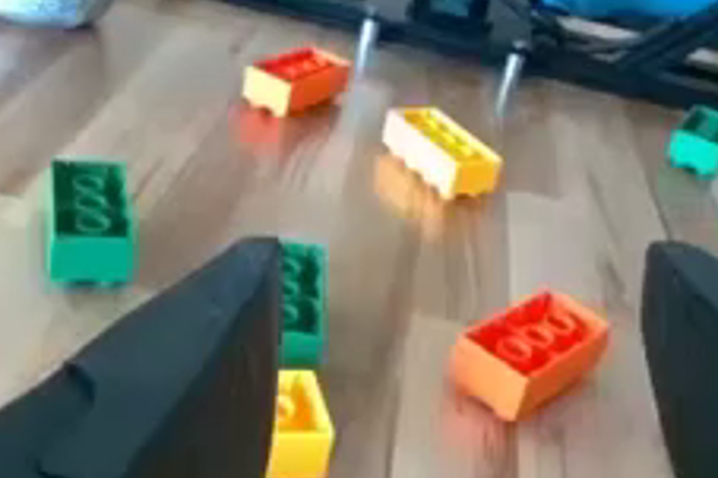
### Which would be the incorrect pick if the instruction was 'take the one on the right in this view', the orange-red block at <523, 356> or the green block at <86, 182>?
the green block

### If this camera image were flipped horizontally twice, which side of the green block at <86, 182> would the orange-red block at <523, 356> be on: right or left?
right

